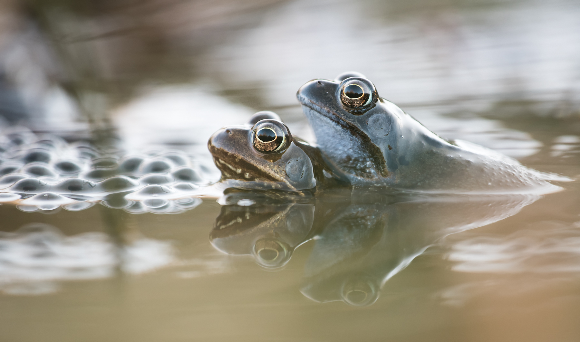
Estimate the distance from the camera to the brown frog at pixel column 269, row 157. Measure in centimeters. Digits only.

12.9

